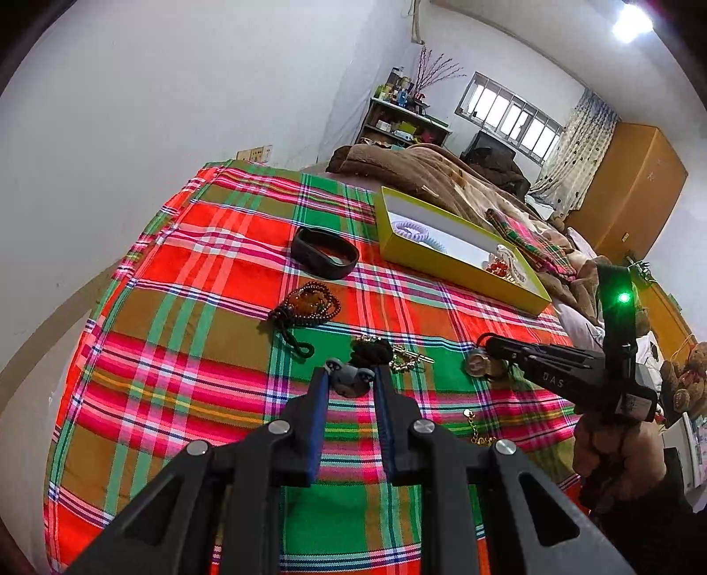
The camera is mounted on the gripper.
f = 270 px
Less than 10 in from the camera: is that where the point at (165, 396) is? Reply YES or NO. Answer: YES
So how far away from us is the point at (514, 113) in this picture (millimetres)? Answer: 1778 mm
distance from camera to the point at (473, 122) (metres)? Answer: 1.992 m
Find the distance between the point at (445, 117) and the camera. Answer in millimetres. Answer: 2036 mm
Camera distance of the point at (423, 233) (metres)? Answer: 0.339 m
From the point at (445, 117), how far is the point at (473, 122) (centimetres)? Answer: 28.2 cm
